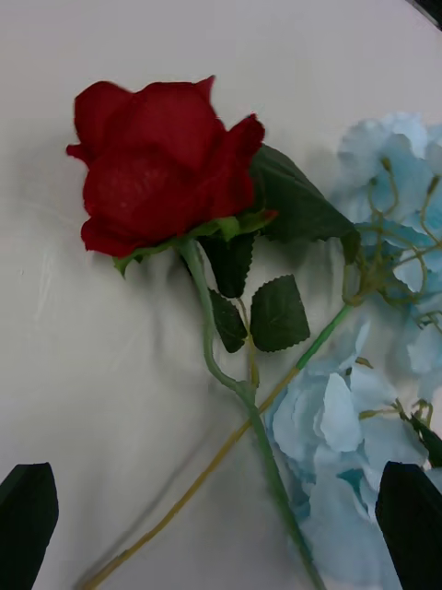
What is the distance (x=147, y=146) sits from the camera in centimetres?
13.2

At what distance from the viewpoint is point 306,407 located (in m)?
0.18

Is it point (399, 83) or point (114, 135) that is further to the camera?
point (399, 83)

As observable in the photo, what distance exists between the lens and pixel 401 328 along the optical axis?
26.3 centimetres

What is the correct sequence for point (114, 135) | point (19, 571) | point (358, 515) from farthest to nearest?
point (358, 515) → point (114, 135) → point (19, 571)

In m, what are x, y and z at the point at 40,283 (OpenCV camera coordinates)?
(-0.083, -0.005, 0.167)

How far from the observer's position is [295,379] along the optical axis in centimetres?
20.3

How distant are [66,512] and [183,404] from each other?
0.07 m

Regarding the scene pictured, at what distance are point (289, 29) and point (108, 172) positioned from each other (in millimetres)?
203

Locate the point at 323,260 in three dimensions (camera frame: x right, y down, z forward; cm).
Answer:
(6.9, -2.3, 23.9)

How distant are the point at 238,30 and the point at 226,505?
28.7 cm

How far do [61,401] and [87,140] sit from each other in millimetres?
114

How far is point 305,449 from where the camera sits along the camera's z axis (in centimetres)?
17.6

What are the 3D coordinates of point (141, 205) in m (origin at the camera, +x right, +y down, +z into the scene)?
(-0.030, -0.035, 0.139)

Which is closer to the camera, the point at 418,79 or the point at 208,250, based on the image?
the point at 208,250

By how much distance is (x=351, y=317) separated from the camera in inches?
9.61

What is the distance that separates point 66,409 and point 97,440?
0.02 m

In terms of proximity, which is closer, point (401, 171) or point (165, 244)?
point (165, 244)

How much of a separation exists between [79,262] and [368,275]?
0.17 metres

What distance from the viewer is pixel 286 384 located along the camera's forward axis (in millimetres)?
212

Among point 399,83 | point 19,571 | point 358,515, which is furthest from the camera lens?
point 399,83

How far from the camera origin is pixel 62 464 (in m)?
0.16

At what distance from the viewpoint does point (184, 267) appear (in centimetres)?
19.7
